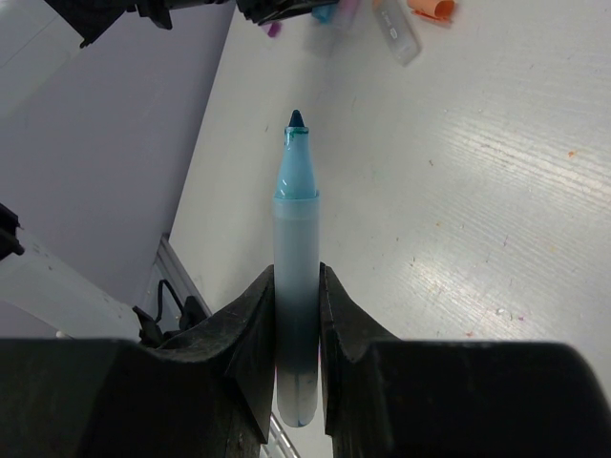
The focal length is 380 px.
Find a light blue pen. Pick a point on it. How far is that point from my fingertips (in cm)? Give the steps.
Where the fingertips would meet: at (299, 273), depth: about 14.9 cm
Light blue pen: at (296, 197), depth: about 11.0 cm
Forward = object depth - fingertip depth = 11.0 - 14.9 = -3.9 cm
Right of the fingertips: about 0.0 cm
Down from the fingertips: about -2.7 cm
Straight-line distance = sqrt(forward^2 + right^2 + down^2) = sqrt((-3.9)^2 + 0.0^2 + (-2.7)^2) = 4.7 cm
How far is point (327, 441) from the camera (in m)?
0.072
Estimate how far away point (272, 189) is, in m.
0.514
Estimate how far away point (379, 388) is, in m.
0.031
